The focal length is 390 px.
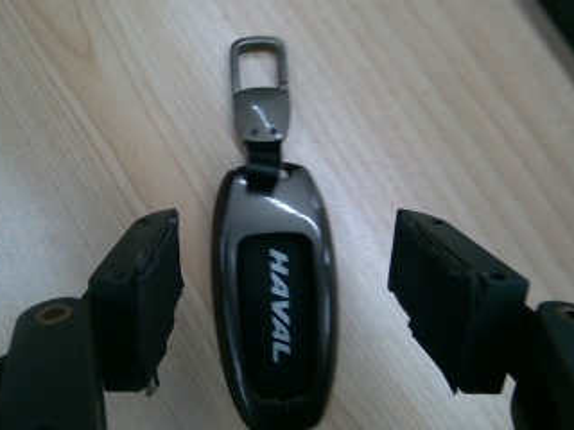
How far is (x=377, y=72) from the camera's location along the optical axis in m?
0.16

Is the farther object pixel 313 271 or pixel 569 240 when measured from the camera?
pixel 569 240

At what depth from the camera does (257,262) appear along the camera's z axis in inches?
5.09

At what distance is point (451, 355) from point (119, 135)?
0.13 m

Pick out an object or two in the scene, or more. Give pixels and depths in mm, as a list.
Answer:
- dark glossy key fob [275,303]: 130 mm

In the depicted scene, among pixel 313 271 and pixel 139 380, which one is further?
pixel 313 271

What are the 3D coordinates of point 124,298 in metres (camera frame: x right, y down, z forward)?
(-0.028, 0.014, 0.065)

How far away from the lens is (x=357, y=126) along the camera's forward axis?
0.15 meters

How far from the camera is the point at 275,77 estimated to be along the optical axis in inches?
6.00

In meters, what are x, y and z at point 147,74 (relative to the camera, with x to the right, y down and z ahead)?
(-0.054, -0.055, 0.147)

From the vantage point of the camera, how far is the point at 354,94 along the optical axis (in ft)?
0.51

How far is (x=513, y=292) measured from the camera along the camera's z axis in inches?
2.73

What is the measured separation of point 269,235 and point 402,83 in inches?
3.25

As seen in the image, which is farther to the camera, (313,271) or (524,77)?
(524,77)

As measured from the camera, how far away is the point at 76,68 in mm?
144

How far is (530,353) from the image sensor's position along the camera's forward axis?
67 mm

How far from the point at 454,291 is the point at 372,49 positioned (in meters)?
0.12

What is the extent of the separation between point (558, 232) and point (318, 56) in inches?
4.51
